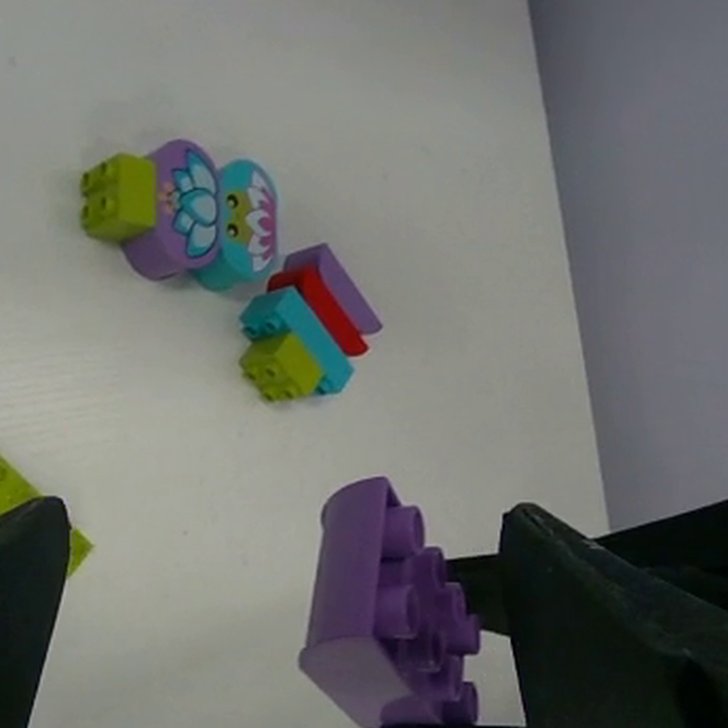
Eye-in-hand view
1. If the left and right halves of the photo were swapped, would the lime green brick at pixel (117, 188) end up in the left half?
no
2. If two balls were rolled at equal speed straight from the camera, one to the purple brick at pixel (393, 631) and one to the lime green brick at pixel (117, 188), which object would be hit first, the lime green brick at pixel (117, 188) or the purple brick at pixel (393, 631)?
the purple brick
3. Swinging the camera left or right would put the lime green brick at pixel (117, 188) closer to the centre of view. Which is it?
left
